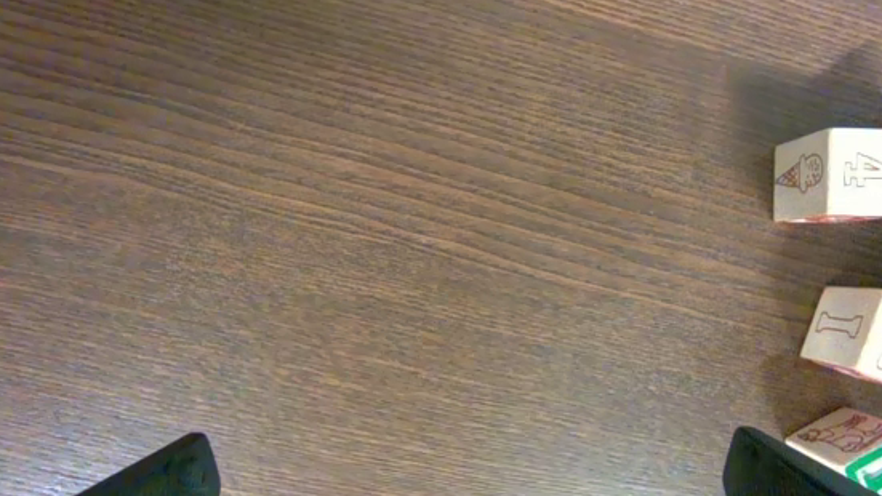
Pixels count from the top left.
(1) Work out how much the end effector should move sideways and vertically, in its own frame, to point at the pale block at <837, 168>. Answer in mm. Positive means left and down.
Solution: -126, -27
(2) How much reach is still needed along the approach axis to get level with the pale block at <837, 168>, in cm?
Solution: 10.5
